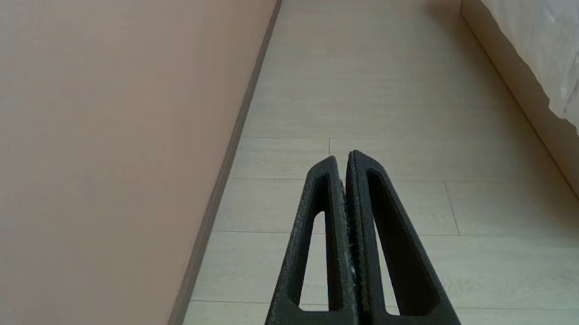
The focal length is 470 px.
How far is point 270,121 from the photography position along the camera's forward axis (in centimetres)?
144.2

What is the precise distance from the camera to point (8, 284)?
0.413 metres

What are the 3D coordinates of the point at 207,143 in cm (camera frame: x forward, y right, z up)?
(106.6, -18.3, 4.2)

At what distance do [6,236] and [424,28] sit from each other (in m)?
1.941

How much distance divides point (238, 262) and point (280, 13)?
156.3cm

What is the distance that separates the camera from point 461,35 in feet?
6.389

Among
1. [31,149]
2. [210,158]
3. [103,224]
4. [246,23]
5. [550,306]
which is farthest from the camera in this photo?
[246,23]

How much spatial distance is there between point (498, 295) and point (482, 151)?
501mm

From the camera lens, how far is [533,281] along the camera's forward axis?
0.894m

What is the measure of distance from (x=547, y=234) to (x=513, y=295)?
205mm

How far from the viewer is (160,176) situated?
77.9 cm

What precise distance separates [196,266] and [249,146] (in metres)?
0.477

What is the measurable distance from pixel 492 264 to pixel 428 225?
16.1cm

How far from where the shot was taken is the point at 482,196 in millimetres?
1107

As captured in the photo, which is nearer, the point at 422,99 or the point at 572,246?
the point at 572,246

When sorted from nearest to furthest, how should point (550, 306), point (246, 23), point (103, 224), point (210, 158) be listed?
point (103, 224) < point (550, 306) < point (210, 158) < point (246, 23)

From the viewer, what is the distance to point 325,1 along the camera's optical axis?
2.388m

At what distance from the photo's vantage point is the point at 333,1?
2.384 meters

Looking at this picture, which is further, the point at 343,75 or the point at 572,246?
the point at 343,75

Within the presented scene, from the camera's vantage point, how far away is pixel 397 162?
1238mm

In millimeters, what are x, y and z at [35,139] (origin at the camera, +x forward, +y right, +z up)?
(457, -244, 21)

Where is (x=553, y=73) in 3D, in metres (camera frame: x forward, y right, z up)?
(0.833, 0.476, 0.160)

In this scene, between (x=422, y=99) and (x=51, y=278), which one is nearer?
(x=51, y=278)
